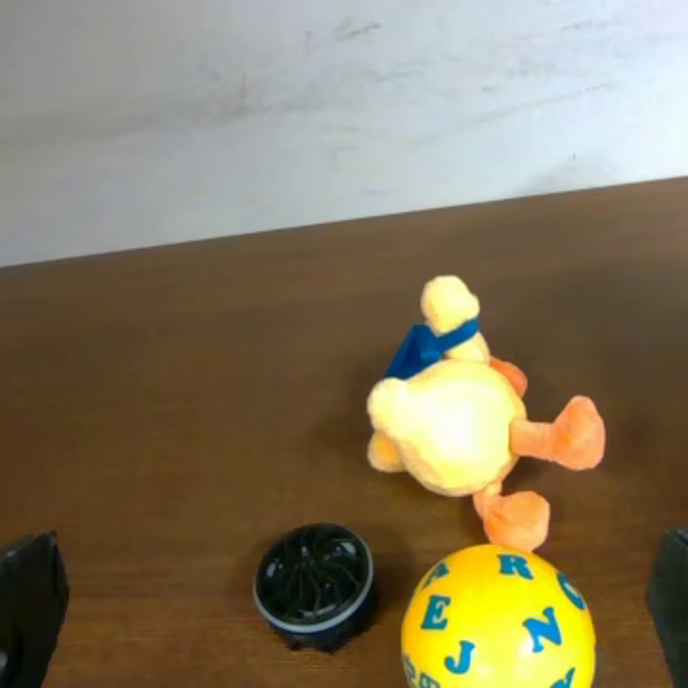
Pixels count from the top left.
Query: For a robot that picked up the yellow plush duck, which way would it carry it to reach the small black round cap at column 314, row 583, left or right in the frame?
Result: left
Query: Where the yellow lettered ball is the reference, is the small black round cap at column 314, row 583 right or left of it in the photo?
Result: left
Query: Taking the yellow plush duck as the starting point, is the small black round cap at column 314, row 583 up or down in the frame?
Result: down
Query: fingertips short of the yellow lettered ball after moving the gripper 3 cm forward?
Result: yes
